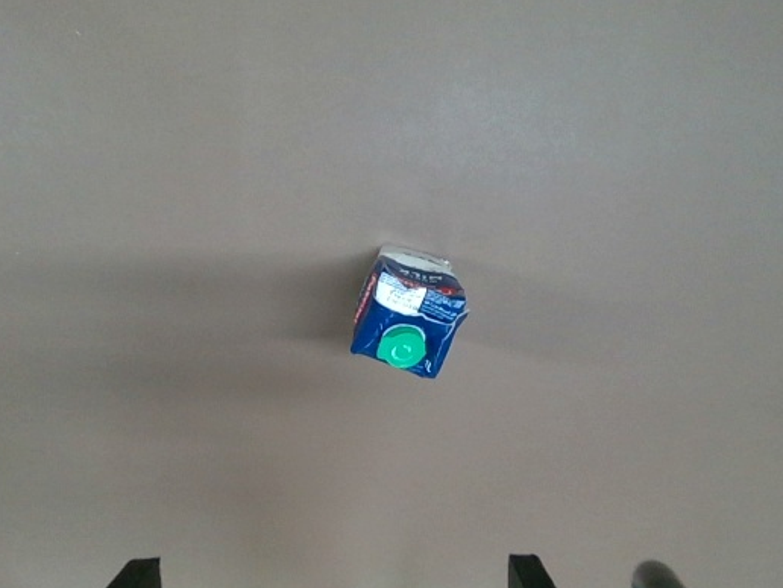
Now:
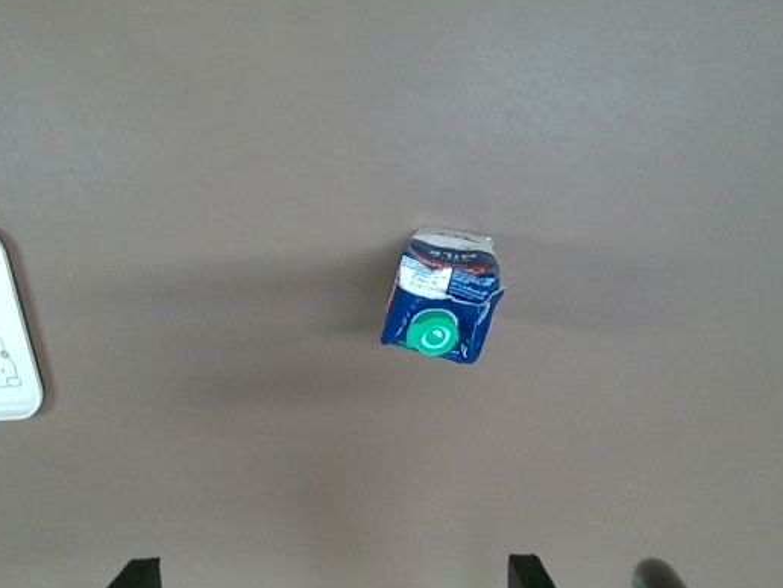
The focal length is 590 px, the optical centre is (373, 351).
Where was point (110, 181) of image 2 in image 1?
[73, 164]
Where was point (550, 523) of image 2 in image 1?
[478, 535]
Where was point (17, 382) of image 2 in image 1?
out of view
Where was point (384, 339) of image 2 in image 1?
[354, 349]
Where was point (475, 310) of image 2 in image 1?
[443, 329]
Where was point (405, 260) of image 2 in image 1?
[384, 276]
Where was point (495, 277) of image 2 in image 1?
[464, 300]
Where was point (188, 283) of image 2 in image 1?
[146, 275]
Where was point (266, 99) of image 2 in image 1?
[246, 104]
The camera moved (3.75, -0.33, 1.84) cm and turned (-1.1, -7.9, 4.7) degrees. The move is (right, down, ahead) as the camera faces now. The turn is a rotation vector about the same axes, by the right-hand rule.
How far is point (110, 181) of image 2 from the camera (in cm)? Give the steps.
Match in image 1: (73, 164)
Lens distortion: small
With the camera's turn undone = (73, 164) rotated by (1.1, 7.9, -4.7) degrees = (154, 184)
Disparity in x = 154 − 110 = 44 px
Pixels from centre = 154 − 373 = -219 px
Depth = (focal length × move right − pixels from centre × move ahead) / disparity = (590 × 3.75 − (-219) × 1.84) / 44 = (2212.5 − (-402.96)) / 44 = 2615.46 / 44 = 59.4 cm
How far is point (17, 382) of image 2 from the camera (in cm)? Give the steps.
Match in image 1: out of view, so can't triangulate
Depth by eye ≈ 66.8 cm
